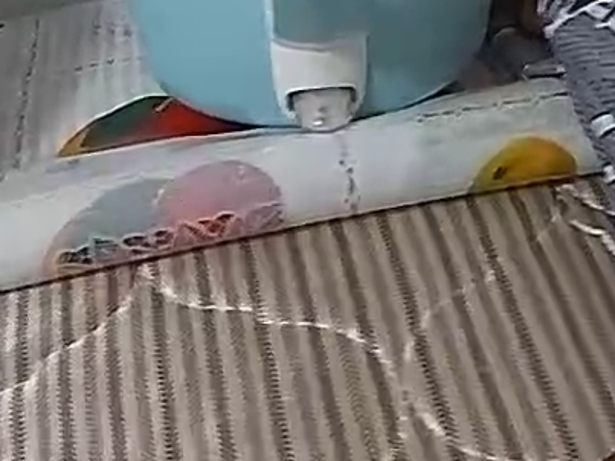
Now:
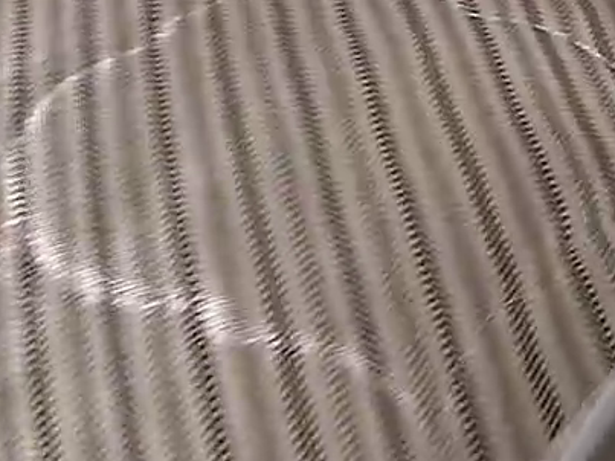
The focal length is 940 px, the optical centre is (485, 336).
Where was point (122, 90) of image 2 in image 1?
out of view
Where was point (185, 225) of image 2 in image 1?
out of view
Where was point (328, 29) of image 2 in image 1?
out of view
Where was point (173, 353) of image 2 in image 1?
out of view
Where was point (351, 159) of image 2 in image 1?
out of view
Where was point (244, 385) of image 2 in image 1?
out of view
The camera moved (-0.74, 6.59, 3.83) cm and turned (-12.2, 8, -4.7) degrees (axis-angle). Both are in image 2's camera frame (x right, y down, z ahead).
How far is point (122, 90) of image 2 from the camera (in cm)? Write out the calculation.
In image 1: out of view, so can't triangulate
Depth ≈ 19.5 cm
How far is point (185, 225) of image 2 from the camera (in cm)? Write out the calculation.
In image 1: out of view, so can't triangulate
Depth ≈ 18.3 cm
